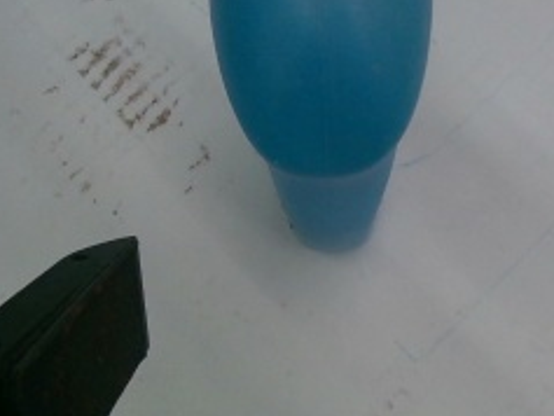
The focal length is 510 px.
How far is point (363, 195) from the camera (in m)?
0.172
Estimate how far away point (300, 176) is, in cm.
13.2
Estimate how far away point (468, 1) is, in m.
0.290
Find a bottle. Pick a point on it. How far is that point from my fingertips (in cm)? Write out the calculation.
Where the fingertips would meet: at (364, 258), depth ≈ 11.2 cm
Bottle: at (319, 78), depth ≈ 10.9 cm
Ahead = object depth − fingertip depth = 10.9 − 11.2 = -0.3 cm
Right of the fingertips ≈ -1.0 cm
Down from the fingertips ≈ -3.9 cm
Total distance = √(ahead² + right² + down²) = √((-0.3)² + (-1.0)² + (-3.9)²) = 4.0 cm
